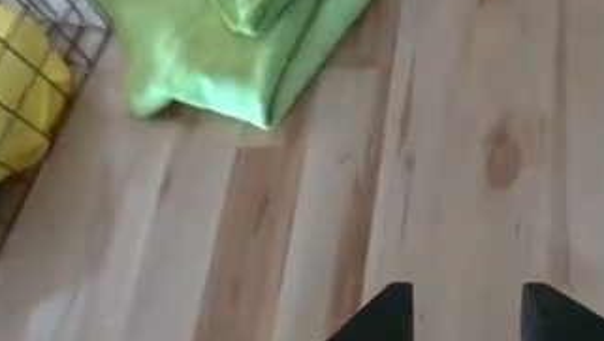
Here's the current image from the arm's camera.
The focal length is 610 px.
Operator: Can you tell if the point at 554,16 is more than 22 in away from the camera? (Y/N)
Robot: N
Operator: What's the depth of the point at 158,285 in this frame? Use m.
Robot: 0.345 m
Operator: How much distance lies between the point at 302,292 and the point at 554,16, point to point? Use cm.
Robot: 19.9 cm
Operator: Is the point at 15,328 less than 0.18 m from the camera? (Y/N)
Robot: N
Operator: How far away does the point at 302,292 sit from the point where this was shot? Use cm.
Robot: 30.9 cm
